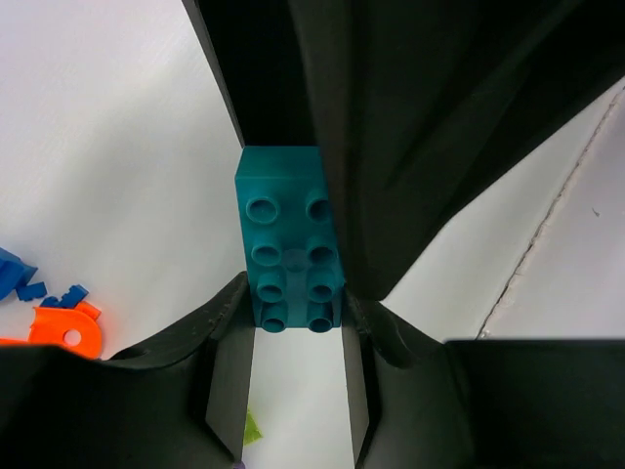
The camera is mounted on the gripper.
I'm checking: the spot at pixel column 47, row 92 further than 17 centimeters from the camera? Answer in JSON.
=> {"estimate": true}
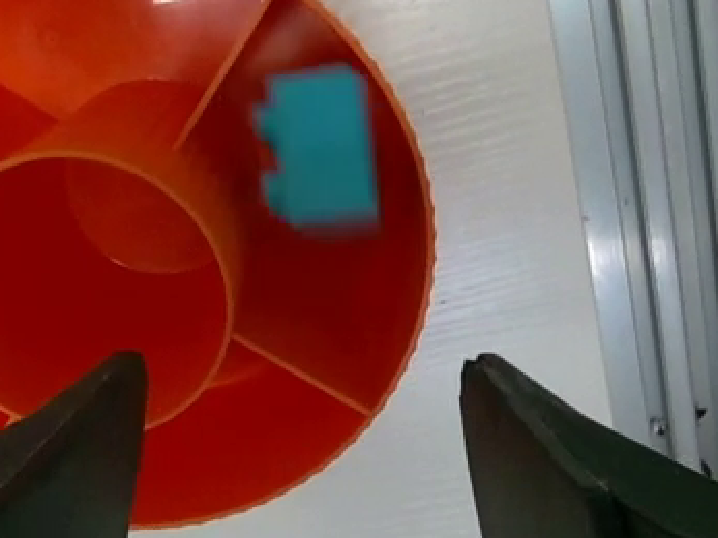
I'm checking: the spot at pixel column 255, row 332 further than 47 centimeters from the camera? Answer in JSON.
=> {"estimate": false}
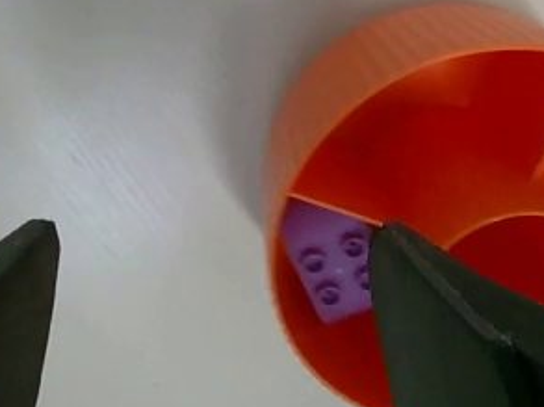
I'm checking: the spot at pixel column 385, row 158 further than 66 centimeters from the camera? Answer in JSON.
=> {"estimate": false}
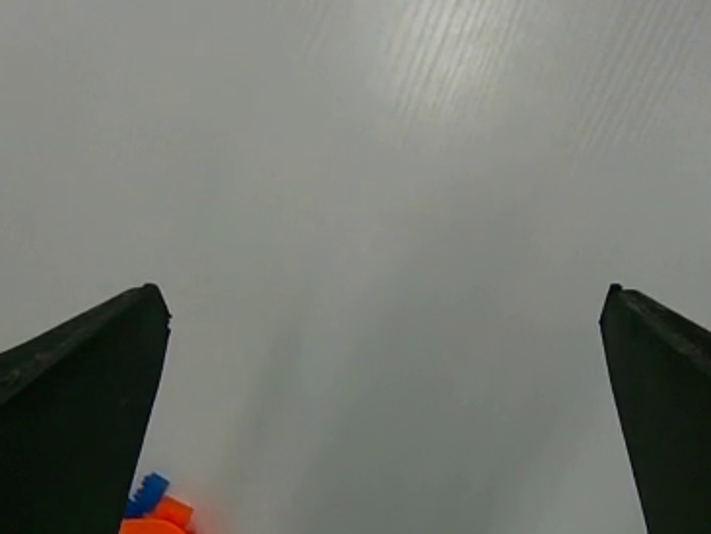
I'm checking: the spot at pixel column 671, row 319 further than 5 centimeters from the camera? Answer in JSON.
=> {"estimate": true}
